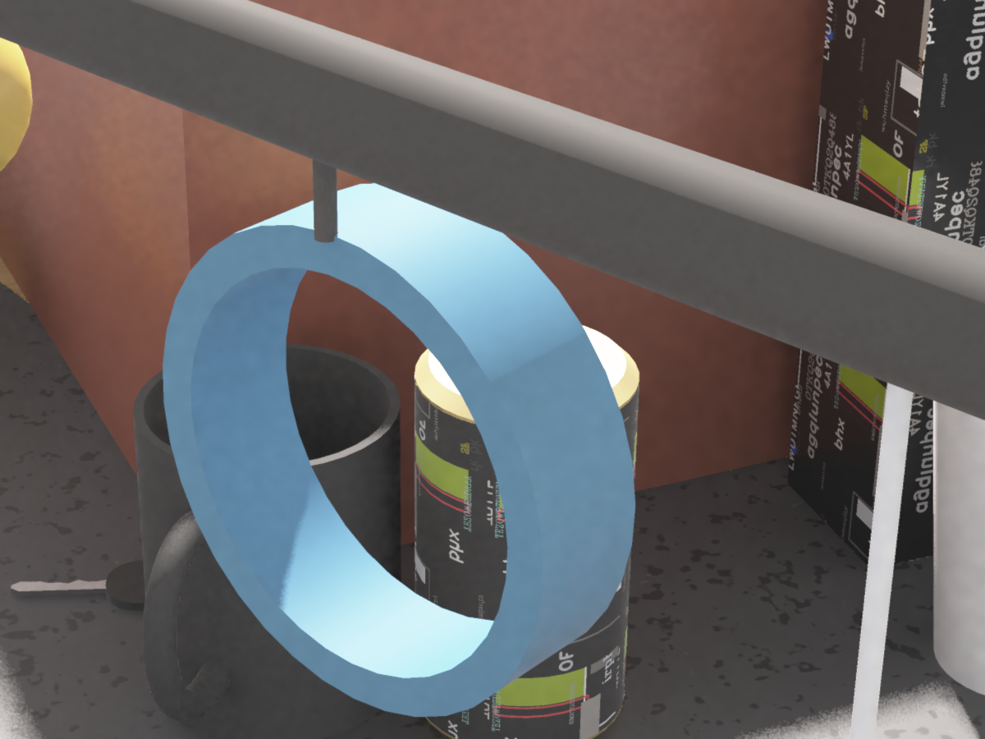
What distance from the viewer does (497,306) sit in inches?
14.61

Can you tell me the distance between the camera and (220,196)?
0.722 meters

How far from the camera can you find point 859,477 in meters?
0.799

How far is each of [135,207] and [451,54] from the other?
12.6 centimetres

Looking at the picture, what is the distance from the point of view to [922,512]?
0.799 m

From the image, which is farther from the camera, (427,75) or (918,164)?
(918,164)

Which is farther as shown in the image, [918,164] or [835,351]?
[918,164]

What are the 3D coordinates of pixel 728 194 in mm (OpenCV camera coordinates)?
(32, -24, 309)

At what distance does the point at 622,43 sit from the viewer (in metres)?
0.760

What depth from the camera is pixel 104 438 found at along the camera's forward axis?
87.7cm

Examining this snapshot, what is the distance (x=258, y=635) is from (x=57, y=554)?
14.1 cm

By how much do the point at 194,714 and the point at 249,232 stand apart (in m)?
0.320

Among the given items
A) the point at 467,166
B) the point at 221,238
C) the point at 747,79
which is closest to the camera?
the point at 467,166

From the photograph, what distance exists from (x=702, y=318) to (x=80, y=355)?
0.821 ft

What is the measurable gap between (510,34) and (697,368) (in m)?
0.158

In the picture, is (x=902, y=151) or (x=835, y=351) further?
(x=902, y=151)

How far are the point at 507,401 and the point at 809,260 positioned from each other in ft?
0.257

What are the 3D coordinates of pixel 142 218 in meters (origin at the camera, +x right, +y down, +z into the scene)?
(-0.118, -0.051, 0.773)

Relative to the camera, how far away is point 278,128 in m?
0.360

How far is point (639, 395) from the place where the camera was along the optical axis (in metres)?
0.828

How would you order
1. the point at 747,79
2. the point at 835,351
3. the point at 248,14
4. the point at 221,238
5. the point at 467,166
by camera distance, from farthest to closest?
the point at 747,79, the point at 221,238, the point at 248,14, the point at 467,166, the point at 835,351

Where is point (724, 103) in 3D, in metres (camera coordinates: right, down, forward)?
(0.079, -0.091, 0.788)

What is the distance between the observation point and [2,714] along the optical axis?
0.722 m
